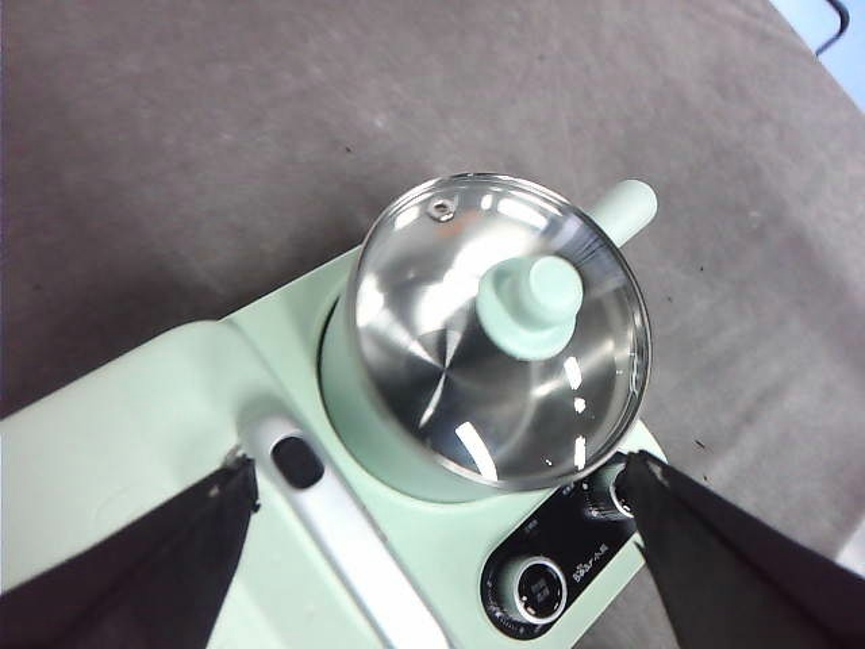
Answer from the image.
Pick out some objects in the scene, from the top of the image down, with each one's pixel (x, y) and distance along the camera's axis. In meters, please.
1. green pot with lid: [487, 334], 0.272 m
2. mint green electric cooker: [437, 418], 0.271 m

